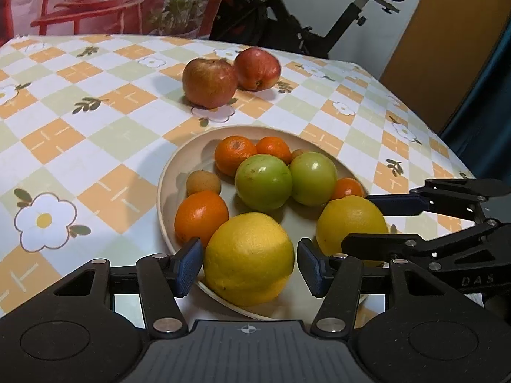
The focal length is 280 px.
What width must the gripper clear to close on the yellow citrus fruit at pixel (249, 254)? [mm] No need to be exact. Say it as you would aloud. Forty-nine millimetres.
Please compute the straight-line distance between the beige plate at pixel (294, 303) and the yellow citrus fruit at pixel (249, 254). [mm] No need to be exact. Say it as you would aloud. Seventy-four millimetres.
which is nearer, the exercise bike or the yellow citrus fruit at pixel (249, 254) The yellow citrus fruit.
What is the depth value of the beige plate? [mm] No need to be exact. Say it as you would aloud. One hundred eighty-three millimetres.
